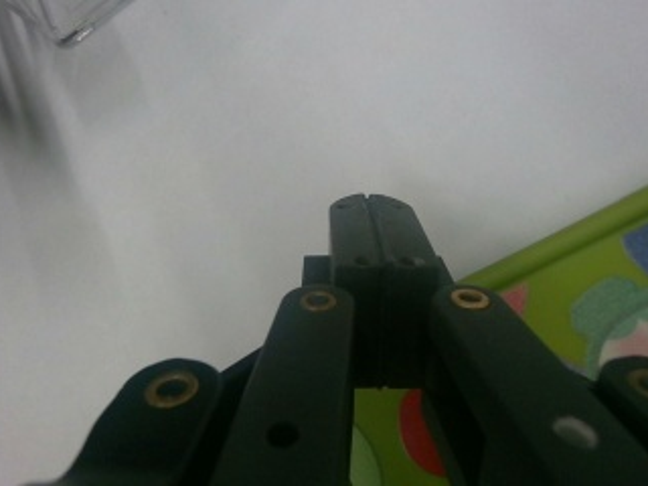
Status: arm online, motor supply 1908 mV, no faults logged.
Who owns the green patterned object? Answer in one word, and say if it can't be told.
Unknown
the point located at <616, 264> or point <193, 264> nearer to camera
the point located at <616, 264>
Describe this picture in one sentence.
A dark gripper with its fingers together is over a white surface, with a colourfully patterned green object at the lower right and the corner of a clear plastic item at the top left.
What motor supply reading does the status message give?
The motor supply reading is 1908 mV.
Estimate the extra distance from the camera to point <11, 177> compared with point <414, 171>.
4.9cm
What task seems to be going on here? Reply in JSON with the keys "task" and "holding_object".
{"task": "unclear; the gripper is over a white surface near a patterned object", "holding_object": "none visible"}
